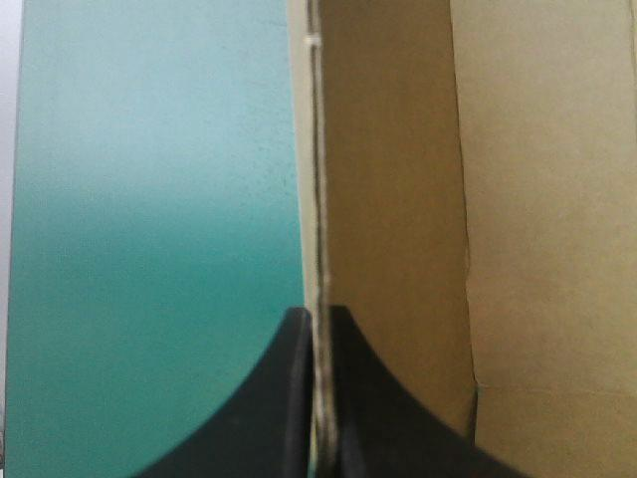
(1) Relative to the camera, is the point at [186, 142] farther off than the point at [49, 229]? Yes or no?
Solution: No
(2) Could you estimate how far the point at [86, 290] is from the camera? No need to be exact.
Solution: 19 inches or so.
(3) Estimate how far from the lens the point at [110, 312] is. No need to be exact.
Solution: Roughly 18 inches.
